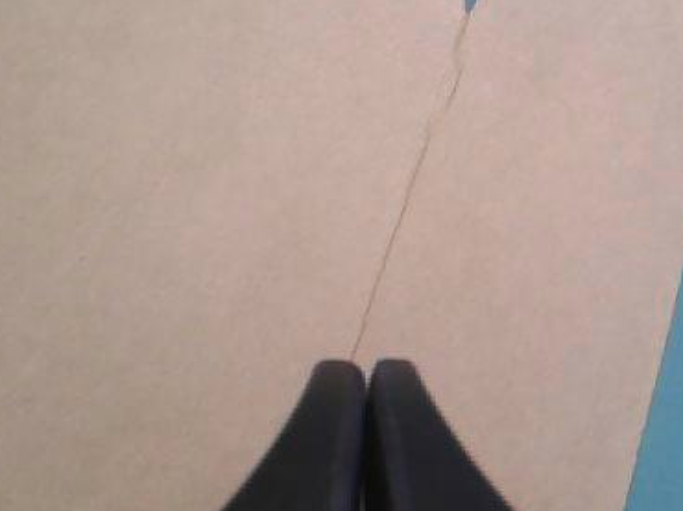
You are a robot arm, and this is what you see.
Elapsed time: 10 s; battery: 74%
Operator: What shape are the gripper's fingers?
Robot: Tapered, with blunt tips
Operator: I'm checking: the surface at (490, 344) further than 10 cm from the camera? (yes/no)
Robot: Yes
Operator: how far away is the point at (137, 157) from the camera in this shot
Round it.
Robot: It's 33 cm away.
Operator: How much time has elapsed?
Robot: 10 seconds have elapsed.
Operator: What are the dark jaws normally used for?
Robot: They are normally used for gripping and holding objects.
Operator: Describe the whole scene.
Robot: A pair of dark gripper jaws points up from the bottom of the view over a flat tan sheet that looks like paper or cardboard. A thin, slightly wavy line runs from near the jaw tips up to the top of the photo. Blue shows at the right edge and in a small spot at the top.
